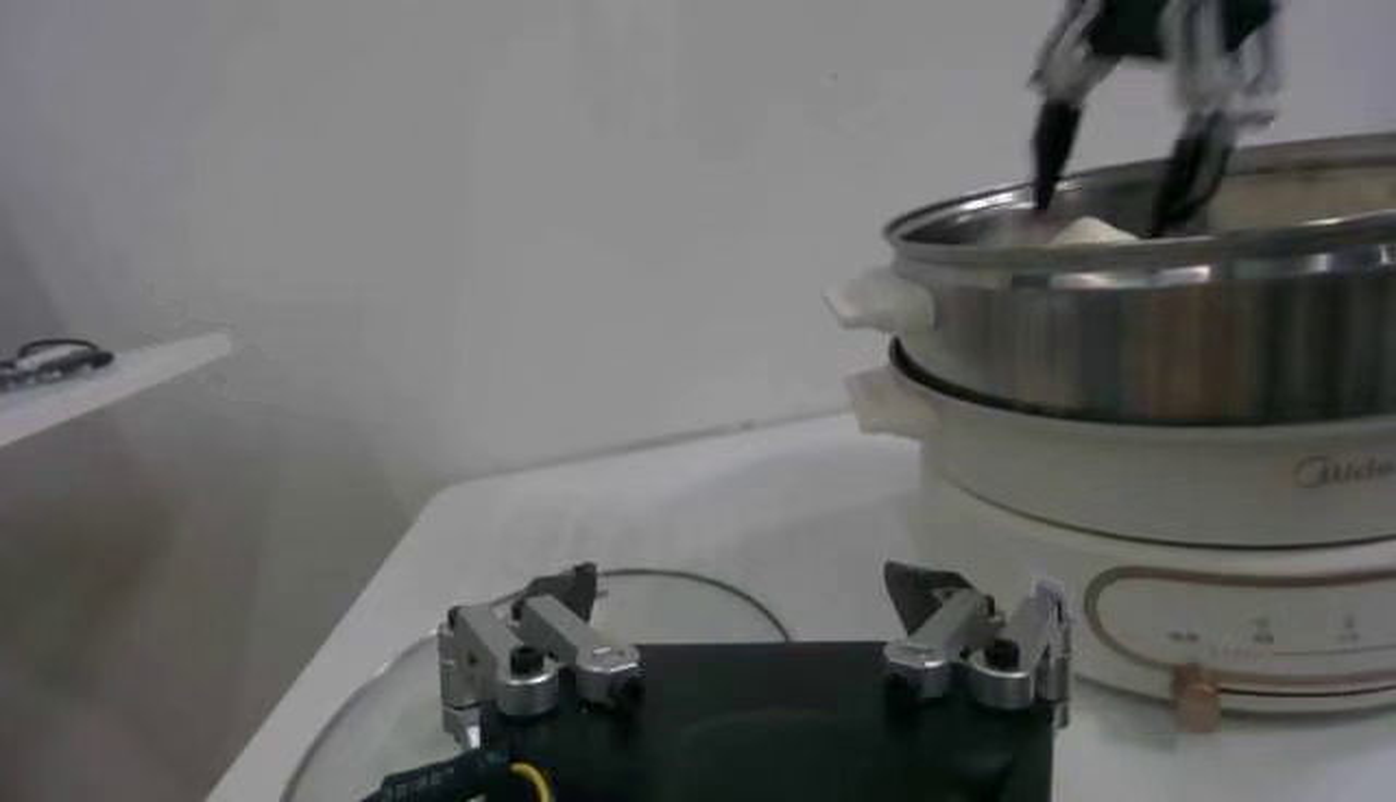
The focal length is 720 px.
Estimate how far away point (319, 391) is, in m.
0.73
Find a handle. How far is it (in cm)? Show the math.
Position in the image: (880, 301)
Opposite edges: (825, 299), (932, 299)
Span in pixels = 932 − 825 = 107 px
Real span ≈ 5.7 cm
Depth = focal length × real span ÷ span in pixels = 720 × 5.7 ÷ 107 = 38.4 cm
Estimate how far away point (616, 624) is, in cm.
46.9
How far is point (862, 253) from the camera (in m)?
0.70
